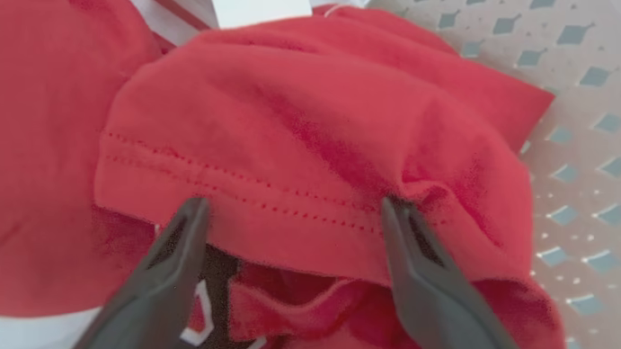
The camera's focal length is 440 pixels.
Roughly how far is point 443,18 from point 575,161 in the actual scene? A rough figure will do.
Estimated: 6 centimeters.
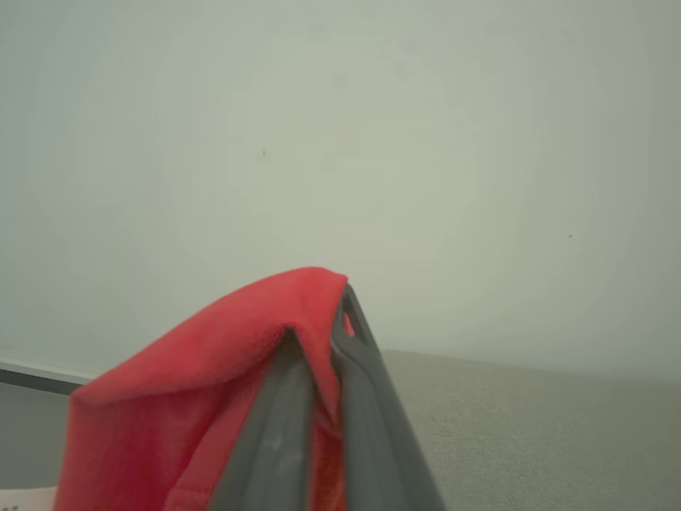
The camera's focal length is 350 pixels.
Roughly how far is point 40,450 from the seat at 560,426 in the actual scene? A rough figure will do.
Estimated: 89 centimeters.
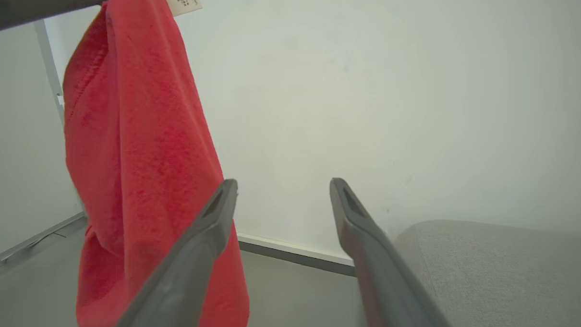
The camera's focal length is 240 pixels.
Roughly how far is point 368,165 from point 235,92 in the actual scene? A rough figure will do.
Estimated: 39 centimeters.
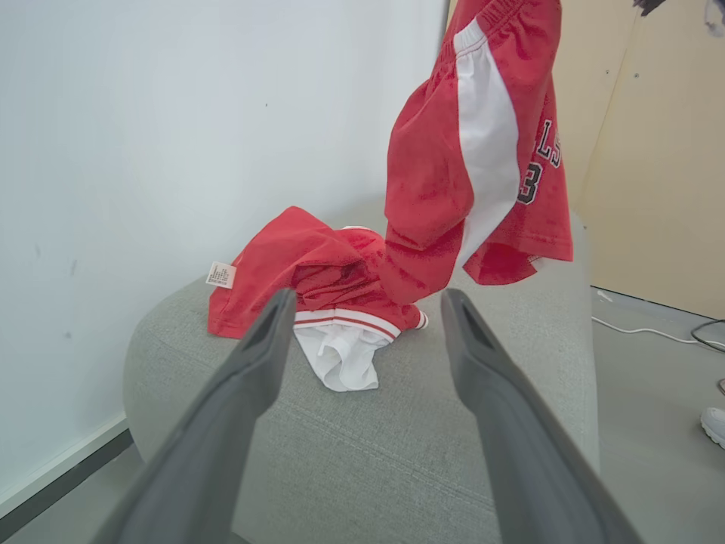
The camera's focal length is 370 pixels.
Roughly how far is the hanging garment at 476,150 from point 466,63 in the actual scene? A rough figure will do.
Estimated: 5 centimeters.
